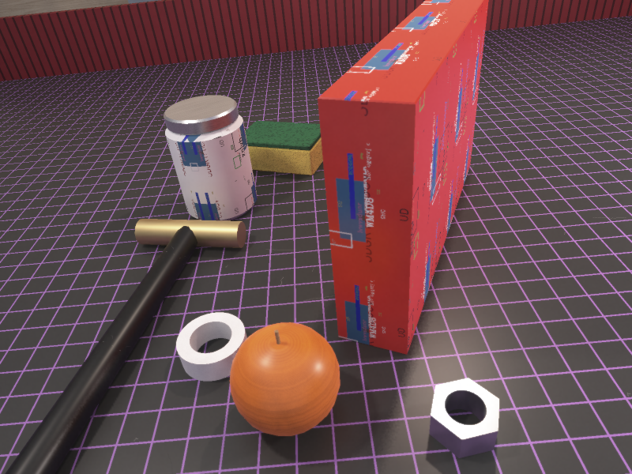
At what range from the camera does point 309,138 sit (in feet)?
1.923

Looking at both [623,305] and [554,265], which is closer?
[623,305]

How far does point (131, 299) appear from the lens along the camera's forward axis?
393 millimetres

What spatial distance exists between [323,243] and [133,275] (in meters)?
0.187

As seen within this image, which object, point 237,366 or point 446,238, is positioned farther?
point 446,238

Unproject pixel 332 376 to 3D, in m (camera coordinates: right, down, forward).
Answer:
(0.010, 0.085, 0.288)

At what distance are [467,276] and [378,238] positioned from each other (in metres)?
0.153

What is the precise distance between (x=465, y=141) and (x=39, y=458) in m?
0.443

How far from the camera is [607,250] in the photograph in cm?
42.8

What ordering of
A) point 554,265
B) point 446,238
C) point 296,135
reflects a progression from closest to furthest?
point 554,265 < point 446,238 < point 296,135

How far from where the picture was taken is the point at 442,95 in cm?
31.0

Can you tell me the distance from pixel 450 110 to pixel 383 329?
171 mm

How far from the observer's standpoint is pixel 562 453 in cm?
28.3

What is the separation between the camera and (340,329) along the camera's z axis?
1.198 feet

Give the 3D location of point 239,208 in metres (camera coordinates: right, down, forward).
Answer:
(-0.083, -0.031, 0.518)

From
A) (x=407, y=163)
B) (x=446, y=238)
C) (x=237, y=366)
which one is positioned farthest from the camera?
(x=446, y=238)

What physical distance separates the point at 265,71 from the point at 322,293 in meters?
0.694

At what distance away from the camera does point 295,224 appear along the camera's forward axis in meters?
0.507

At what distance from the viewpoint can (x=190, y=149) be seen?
0.468 m

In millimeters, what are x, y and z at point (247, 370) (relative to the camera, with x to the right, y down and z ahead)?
(-40, 79, 280)

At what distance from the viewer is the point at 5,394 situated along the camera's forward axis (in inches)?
13.99

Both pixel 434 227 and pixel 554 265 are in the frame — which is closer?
pixel 434 227

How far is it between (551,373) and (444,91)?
0.677 feet
